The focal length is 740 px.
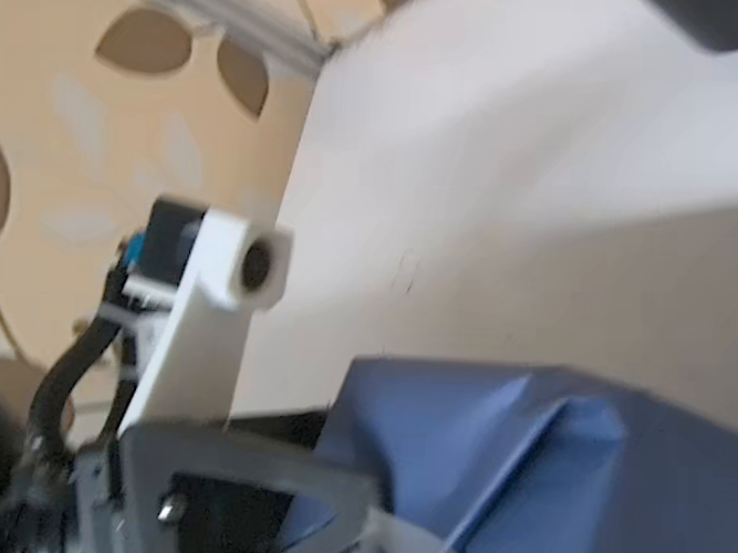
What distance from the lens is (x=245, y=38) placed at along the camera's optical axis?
2.904 feet

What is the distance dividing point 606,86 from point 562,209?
0.225 feet

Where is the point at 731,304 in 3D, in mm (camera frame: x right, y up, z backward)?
(147, -11, -279)

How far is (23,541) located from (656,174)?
0.977 feet

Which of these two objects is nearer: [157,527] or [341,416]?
[157,527]

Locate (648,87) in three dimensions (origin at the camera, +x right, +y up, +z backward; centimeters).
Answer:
(14.6, 9.1, -36.5)

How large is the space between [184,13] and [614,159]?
63.0 cm

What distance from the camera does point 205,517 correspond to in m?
0.231

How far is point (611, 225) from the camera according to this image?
0.357m

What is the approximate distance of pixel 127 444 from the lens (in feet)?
0.753

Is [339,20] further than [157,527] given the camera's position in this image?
Yes

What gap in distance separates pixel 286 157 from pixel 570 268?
585 mm

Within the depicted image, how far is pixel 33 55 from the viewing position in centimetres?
79.6

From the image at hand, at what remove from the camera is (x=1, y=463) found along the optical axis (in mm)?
289

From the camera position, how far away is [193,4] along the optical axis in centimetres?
85.7

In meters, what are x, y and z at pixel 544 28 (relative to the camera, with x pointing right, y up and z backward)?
(0.118, 0.150, -0.473)

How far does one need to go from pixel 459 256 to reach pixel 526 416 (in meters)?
0.314

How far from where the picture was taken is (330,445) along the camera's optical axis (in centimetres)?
24.7

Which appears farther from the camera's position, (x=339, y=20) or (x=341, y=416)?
(x=339, y=20)

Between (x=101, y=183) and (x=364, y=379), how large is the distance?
0.640 metres

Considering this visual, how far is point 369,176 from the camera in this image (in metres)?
0.643

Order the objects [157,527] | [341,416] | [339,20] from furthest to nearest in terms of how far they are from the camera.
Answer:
1. [339,20]
2. [341,416]
3. [157,527]

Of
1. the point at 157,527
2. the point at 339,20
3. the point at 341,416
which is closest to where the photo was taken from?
the point at 157,527
